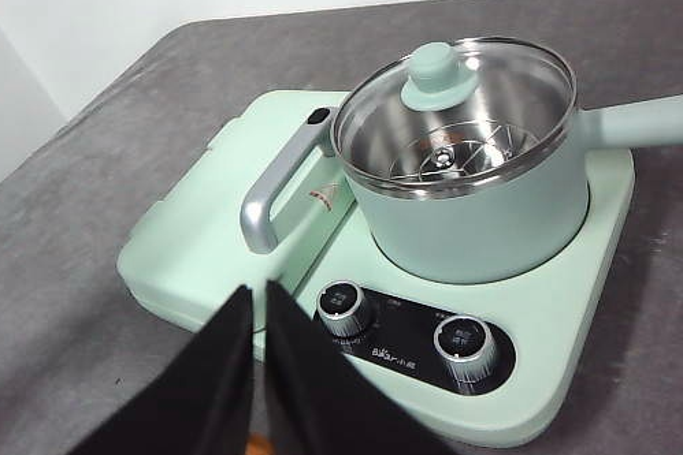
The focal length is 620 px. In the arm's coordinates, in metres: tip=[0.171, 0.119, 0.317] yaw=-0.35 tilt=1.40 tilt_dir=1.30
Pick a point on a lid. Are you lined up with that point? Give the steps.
Lid: pixel (466, 114)
Where the gripper would land if lowered vertically: below the image
Offset right in the image ≈ 0.083 m
Offset up in the image ≈ 0.270 m
Image right, in the arm's axes = (cos(yaw), sin(yaw)) = (cos(-0.35), sin(-0.35)) = (0.939, -0.343)
Image up, in the arm's axes = (-sin(yaw), cos(yaw)) = (0.343, 0.939)
Move = offset right · image right + offset up · image up = 0.083 · (0.939, -0.343) + 0.270 · (0.343, 0.939) = (0.171, 0.225) m
Target = tip + move = (0.171, 0.119) + (0.171, 0.225) = (0.342, 0.344) m
Distance to move = √(0.171² + 0.225²) = 0.283 m
Lined up (within 0.02 m)? 0.283 ≥ 0.02, so no
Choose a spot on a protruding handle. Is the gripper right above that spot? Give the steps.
Protruding handle: pixel (255, 223)
Where the gripper would land if lowered vertically: below the image
Offset right in the image ≈ -0.079 m
Offset up in the image ≈ 0.267 m
Image right, in the arm's axes = (cos(yaw), sin(yaw)) = (cos(-0.35), sin(-0.35)) = (0.939, -0.343)
Image up, in the arm's axes = (-sin(yaw), cos(yaw)) = (0.343, 0.939)
Move = offset right · image right + offset up · image up = -0.079 · (0.939, -0.343) + 0.267 · (0.343, 0.939) = (0.017, 0.278) m
Target = tip + move = (0.171, 0.119) + (0.017, 0.278) = (0.188, 0.397) m
Distance to move = √(0.017² + 0.278²) = 0.279 m
Lined up (within 0.02 m)? 0.279 ≥ 0.02, so no
